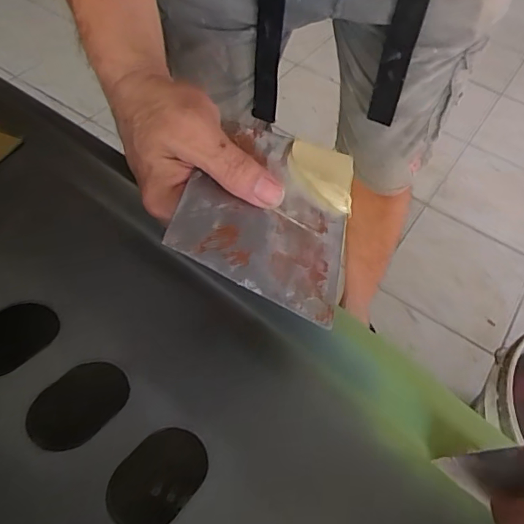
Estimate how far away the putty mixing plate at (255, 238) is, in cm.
29.1
